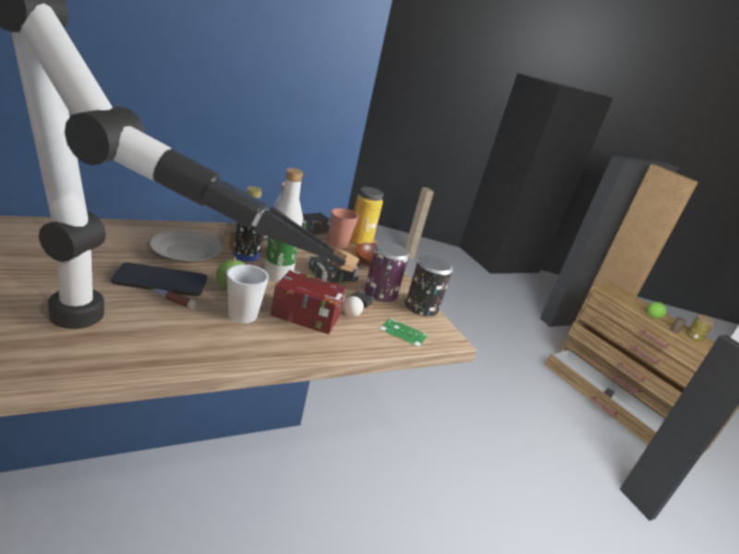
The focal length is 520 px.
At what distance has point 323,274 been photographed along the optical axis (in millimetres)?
1086

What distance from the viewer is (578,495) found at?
6.409 feet

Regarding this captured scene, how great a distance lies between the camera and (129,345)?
79.4 cm

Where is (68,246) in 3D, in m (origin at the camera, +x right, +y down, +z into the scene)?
(-0.426, -0.043, 0.731)

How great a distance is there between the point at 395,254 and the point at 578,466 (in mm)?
1547

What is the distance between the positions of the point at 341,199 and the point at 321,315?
0.67m

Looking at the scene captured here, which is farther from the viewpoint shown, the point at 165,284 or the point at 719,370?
the point at 719,370

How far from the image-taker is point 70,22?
3.450ft

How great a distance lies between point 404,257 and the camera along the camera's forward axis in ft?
3.42

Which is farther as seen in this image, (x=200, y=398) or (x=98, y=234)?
(x=200, y=398)

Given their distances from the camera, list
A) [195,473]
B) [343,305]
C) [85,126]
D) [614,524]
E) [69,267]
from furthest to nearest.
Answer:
[614,524]
[195,473]
[343,305]
[69,267]
[85,126]

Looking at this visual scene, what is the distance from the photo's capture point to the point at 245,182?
1375mm

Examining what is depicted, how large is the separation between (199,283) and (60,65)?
0.46 metres

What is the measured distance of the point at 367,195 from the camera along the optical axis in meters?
1.25

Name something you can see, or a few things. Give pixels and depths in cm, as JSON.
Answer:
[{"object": "ball", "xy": [352, 307], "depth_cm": 98.3}, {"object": "plate", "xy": [186, 246], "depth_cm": 110.1}, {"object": "marker", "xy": [176, 298], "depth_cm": 90.9}, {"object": "jar", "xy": [367, 215], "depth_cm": 126.8}]

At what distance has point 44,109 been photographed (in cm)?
66.4

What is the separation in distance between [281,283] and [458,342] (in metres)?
0.36

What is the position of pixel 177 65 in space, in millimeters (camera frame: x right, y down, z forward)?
(-435, -481, 1169)
